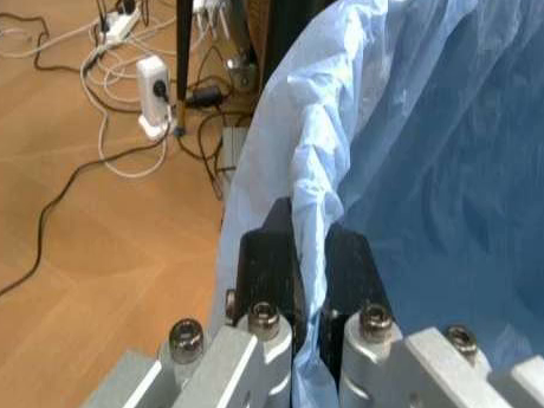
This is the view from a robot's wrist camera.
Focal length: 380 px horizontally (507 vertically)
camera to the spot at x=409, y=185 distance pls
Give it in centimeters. Around 19.1 cm.
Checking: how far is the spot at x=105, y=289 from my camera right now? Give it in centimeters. It's about 82.2 cm away.
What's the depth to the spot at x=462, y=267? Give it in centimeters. 21.0 cm from the camera.
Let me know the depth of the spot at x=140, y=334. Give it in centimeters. Approximately 76.7 cm.
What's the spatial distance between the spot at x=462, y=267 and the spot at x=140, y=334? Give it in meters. The distance is about 0.692 m.
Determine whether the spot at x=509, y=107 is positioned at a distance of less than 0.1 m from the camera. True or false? false
